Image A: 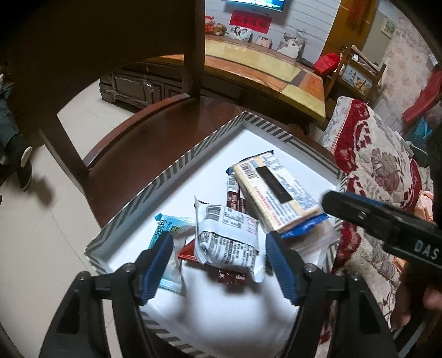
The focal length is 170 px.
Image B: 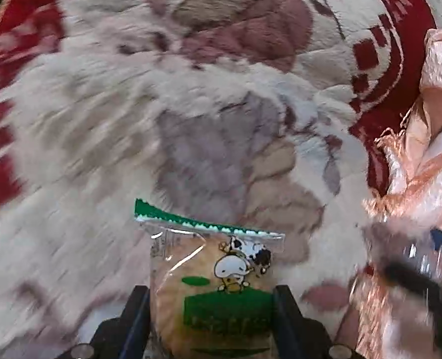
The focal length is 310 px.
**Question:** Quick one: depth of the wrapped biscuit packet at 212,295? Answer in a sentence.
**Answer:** The camera's distance to the wrapped biscuit packet at 212,295 comes out to 104 mm.

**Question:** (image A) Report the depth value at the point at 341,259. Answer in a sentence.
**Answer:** Seen from the camera, the point at 341,259 lies at a depth of 207 mm.

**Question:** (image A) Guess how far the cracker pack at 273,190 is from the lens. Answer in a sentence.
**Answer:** The camera's distance to the cracker pack at 273,190 comes out to 169 mm.

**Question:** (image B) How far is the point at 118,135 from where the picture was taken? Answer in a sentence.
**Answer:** The camera is separated from the point at 118,135 by 176 mm.

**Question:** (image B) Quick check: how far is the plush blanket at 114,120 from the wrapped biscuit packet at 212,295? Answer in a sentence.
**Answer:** As the crow flies, the plush blanket at 114,120 to the wrapped biscuit packet at 212,295 is 126 mm.

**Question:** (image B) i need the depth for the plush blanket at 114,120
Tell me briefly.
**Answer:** The depth of the plush blanket at 114,120 is 179 mm.

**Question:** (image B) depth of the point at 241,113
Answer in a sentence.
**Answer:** The camera's distance to the point at 241,113 comes out to 216 mm.

